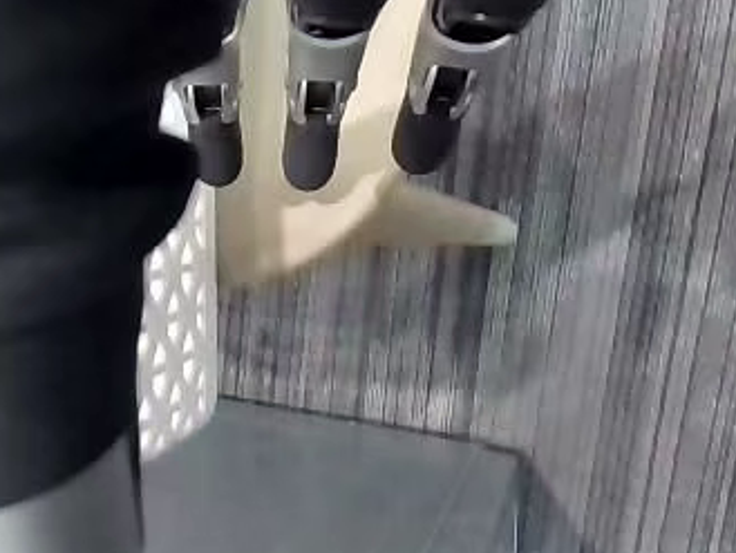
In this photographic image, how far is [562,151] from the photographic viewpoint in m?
0.557

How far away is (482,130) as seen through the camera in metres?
0.572

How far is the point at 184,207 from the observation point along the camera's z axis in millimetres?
59

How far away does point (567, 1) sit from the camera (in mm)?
539

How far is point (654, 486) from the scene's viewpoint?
0.577m

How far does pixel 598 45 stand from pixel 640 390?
0.268m

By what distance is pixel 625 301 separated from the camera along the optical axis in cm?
56.1

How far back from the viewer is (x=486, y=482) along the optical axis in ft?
1.706

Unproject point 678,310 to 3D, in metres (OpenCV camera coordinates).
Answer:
(0.230, 0.024, 0.552)

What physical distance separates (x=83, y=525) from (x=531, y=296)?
1.783 feet

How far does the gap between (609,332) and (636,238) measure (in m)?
0.076

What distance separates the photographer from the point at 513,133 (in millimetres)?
565

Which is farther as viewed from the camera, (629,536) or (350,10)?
(629,536)

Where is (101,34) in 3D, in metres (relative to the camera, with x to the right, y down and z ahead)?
(-0.018, -0.017, 0.044)

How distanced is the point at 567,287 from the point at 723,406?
137 millimetres

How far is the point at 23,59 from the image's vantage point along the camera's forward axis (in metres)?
0.041

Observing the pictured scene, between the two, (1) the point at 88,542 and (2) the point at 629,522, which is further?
(2) the point at 629,522

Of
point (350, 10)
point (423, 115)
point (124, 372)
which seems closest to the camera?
point (124, 372)

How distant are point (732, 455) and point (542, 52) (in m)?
0.336

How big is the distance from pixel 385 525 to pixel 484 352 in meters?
0.198

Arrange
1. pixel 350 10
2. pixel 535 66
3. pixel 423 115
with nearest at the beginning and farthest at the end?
1. pixel 350 10
2. pixel 423 115
3. pixel 535 66

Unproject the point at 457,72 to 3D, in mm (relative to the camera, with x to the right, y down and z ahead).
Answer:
(19, -45, 152)

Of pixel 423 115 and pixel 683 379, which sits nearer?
pixel 423 115
